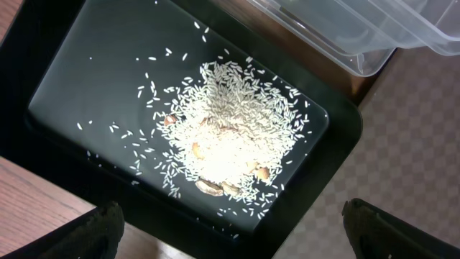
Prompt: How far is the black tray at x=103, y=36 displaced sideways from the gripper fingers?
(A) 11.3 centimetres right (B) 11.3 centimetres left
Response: B

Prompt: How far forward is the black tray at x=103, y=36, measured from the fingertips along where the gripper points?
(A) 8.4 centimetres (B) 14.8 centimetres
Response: B

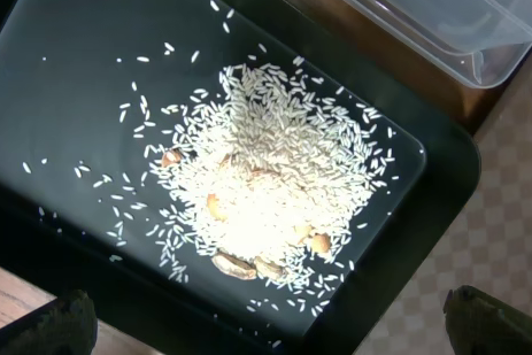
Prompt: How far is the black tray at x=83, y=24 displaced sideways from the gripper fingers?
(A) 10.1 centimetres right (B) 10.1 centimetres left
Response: B

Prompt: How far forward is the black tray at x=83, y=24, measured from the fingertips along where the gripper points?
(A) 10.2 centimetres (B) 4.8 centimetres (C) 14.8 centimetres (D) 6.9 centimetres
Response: C

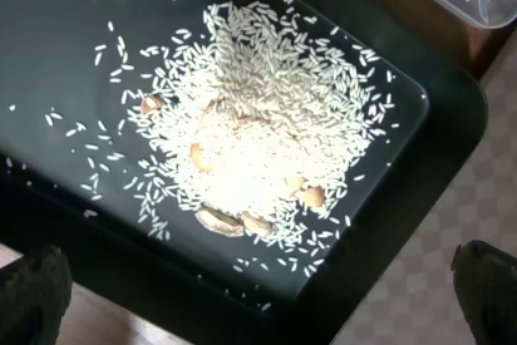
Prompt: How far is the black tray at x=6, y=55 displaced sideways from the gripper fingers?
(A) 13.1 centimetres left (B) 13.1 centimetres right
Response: A

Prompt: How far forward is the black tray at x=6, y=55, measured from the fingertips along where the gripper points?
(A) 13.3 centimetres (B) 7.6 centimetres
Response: A

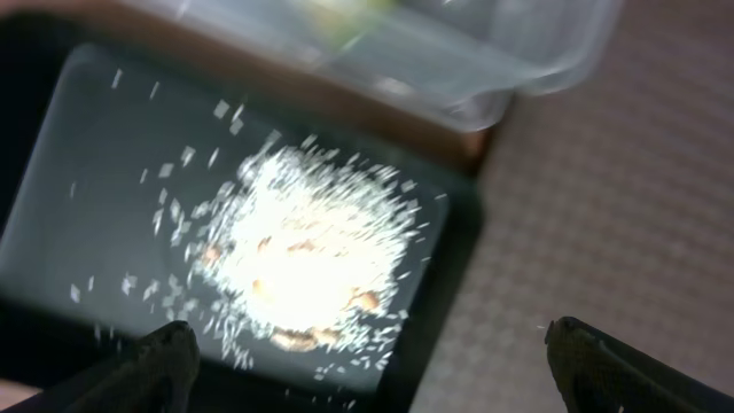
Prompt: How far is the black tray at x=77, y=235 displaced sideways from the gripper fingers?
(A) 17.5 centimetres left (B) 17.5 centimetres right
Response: A

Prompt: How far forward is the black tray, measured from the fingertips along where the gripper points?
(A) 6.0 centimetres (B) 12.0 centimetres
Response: B

